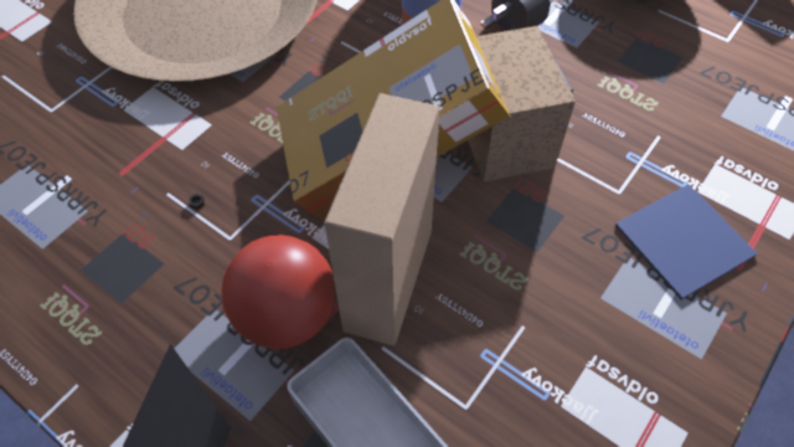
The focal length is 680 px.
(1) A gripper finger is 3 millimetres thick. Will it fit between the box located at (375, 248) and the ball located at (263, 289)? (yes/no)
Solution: Yes
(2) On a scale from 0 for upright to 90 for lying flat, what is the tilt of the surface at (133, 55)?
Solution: Around 65°
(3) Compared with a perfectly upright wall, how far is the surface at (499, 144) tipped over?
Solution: Around 0°
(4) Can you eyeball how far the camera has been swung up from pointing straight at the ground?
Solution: Around 33°
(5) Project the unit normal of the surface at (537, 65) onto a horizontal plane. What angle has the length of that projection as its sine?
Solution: Around 0°
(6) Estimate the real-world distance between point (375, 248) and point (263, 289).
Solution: Around 81 millimetres
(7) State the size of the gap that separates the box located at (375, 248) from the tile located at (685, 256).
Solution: Around 126 millimetres
